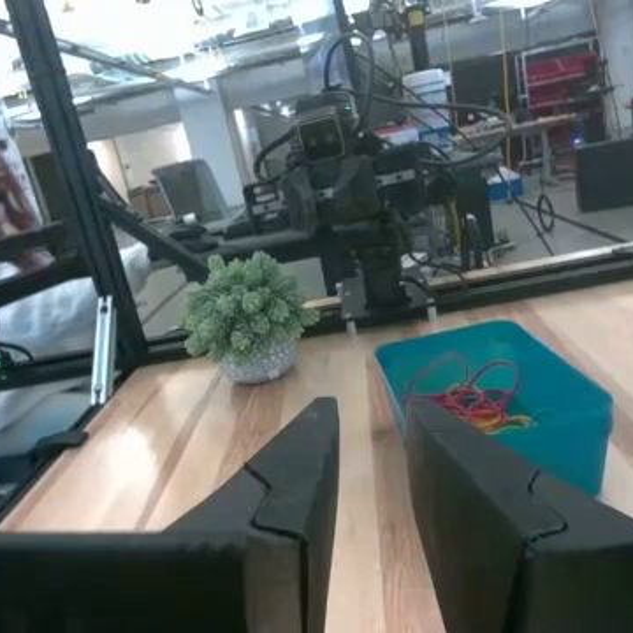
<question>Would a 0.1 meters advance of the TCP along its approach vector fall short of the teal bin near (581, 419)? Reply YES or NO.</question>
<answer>YES</answer>
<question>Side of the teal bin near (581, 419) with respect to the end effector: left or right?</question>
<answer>right</answer>
